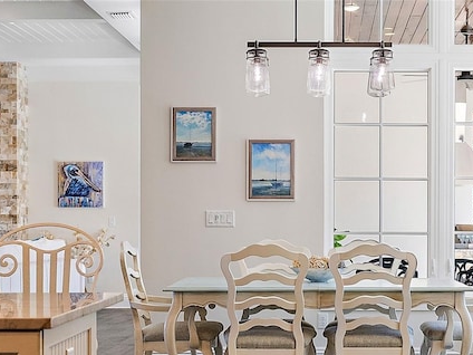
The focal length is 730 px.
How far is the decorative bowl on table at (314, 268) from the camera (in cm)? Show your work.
Edge pixels: (291, 269), (329, 269)
Physical span ≈ 23.7 cm
Span in the image = 329 − 291 = 38 px
Depth = focal length × physical span ÷ span in the image = 730 × 23.7 ÷ 38 = 455.3 cm
